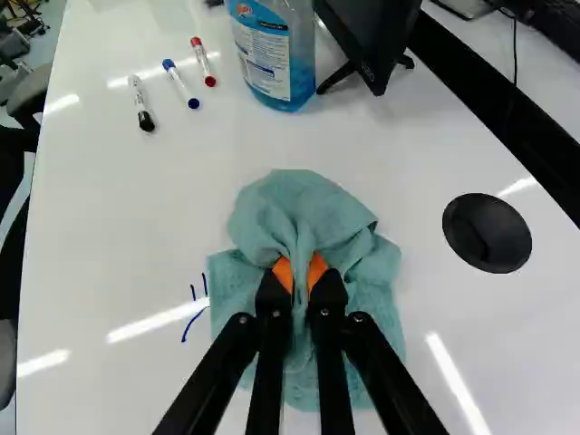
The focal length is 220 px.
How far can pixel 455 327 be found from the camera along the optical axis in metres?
0.196

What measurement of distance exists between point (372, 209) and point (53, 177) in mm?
422

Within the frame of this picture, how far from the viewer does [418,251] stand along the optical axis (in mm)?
224

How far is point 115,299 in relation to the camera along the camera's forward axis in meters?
0.221

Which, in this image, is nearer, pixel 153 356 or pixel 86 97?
pixel 153 356

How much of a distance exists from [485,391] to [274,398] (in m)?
0.202

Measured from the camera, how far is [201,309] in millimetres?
213

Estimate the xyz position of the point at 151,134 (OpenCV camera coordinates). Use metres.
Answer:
(-0.207, -0.130, 0.305)

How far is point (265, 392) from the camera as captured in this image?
8.8 centimetres

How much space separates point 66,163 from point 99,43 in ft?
0.985

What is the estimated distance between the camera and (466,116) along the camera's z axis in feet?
0.945

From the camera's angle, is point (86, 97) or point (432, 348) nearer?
point (432, 348)

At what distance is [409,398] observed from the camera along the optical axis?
0.085 meters

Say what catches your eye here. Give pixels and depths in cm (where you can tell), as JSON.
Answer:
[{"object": "green towel", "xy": [304, 213]}, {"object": "table", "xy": [137, 227], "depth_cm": 25.1}, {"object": "black round disc", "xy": [488, 232], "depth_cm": 22.6}, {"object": "black monitor stand", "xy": [337, 78], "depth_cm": 30.3}]

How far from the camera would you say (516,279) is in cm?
20.9

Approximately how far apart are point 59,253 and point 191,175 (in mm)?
173

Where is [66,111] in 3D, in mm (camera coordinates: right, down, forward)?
(-372, -185, 336)

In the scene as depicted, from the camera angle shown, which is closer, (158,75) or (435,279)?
(435,279)
